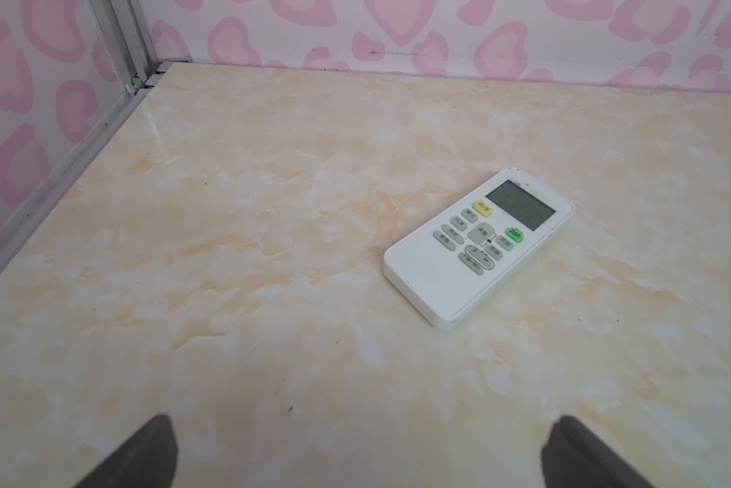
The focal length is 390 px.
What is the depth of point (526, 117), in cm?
36.1
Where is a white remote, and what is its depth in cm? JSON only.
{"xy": [450, 262], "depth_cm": 22.8}
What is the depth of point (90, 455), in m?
0.173
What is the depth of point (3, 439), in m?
0.176
